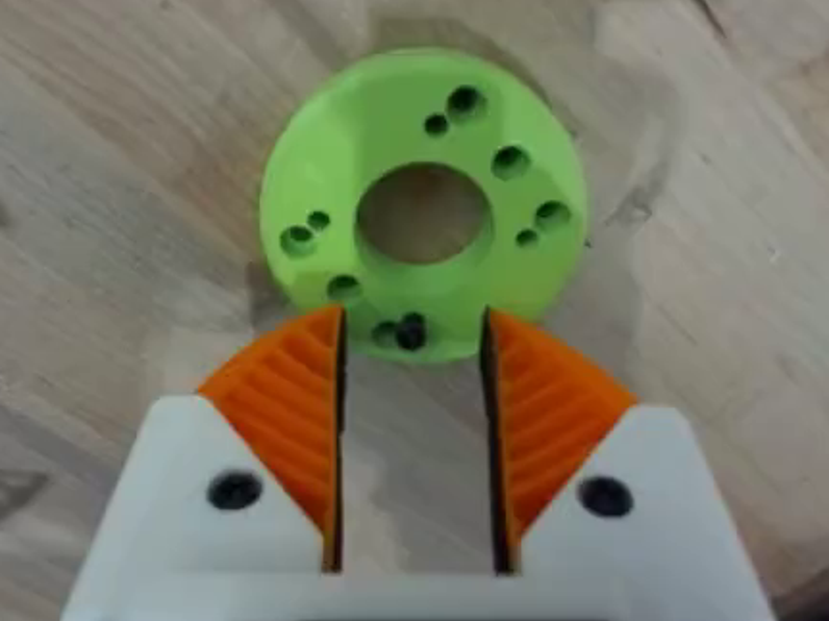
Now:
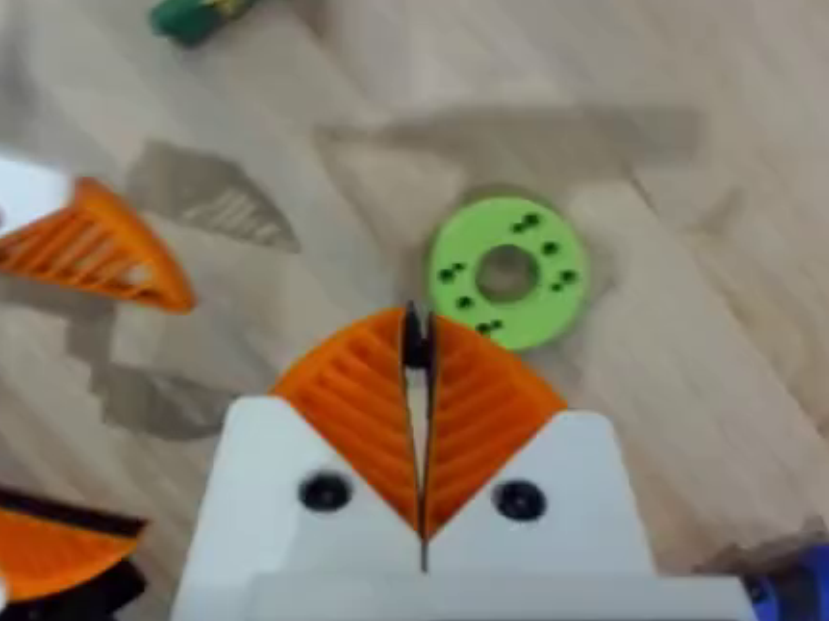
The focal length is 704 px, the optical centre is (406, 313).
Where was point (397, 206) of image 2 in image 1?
[174, 100]
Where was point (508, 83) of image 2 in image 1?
out of view
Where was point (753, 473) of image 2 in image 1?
out of view
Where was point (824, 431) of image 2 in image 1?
out of view
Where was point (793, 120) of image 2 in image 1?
out of view
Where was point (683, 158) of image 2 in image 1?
out of view
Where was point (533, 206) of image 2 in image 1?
[460, 69]
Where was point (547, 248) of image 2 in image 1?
[501, 154]
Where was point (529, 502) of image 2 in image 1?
on the gripper
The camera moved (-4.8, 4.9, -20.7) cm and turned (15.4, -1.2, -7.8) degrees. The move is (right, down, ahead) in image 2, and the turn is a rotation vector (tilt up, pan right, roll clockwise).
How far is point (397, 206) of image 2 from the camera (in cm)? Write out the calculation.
Same point in image 1: (174, 100)
Lens distortion: small
Without the rotation = (174, 100) rotated by (-15.4, 1.2, 7.8) degrees = (218, 269)
Parallax in x = 218 − 397 = -179 px
Pixels from centre = 218 − 406 = -188 px
Depth = (focal length × move right − pixels from centre × move ahead) ÷ parallax = (704 × (-4.8) − (-188) × (-20.7)) ÷ (-179) = (-3379.2 − 3891.6) ÷ (-179) = -7270.8 ÷ (-179) = 40.6 cm
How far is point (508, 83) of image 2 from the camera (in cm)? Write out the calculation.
Same point in image 1: out of view, so can't triangulate
Depth by eye ≈ 38.8 cm
